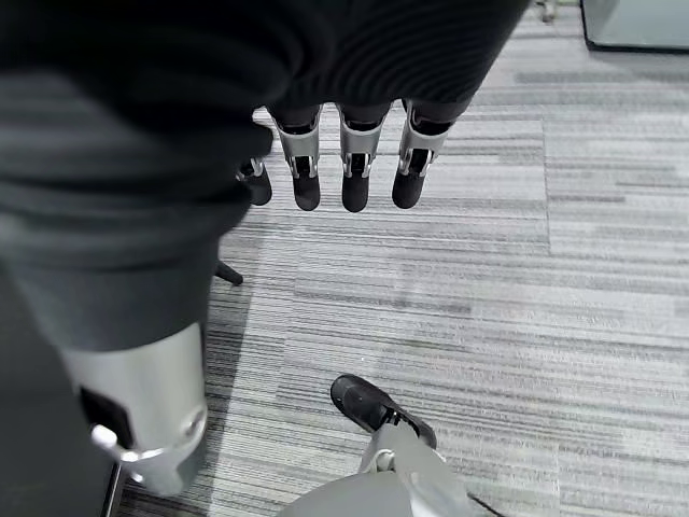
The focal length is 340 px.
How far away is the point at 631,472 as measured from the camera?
489mm

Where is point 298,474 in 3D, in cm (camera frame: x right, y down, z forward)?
(-5.0, 33.7, 57.3)

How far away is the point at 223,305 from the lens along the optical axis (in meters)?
0.684

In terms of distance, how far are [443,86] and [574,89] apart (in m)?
0.809

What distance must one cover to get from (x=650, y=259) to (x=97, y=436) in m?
0.767

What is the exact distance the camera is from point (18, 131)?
43mm

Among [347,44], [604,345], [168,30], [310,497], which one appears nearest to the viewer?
[168,30]

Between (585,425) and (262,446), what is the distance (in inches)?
20.31

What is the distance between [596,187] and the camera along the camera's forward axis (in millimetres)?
615

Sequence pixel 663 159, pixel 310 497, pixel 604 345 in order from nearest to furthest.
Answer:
pixel 310 497, pixel 604 345, pixel 663 159

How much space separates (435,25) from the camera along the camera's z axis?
67 mm

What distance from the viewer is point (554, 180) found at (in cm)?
63.2

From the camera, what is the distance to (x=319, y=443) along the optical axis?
1.904ft

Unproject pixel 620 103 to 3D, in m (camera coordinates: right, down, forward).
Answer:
(0.559, -0.325, 0.649)

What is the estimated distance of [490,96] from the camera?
0.704m

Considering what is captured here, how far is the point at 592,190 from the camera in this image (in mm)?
615

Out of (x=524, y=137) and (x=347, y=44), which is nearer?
(x=347, y=44)

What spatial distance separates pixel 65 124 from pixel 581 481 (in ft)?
2.255

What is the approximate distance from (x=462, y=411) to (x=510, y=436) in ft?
0.248

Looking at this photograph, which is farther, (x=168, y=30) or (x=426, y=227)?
(x=426, y=227)

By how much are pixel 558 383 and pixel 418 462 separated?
1.339 feet

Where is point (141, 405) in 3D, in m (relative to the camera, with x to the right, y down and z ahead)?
(-0.038, 0.027, 0.069)

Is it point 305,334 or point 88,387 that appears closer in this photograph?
point 88,387
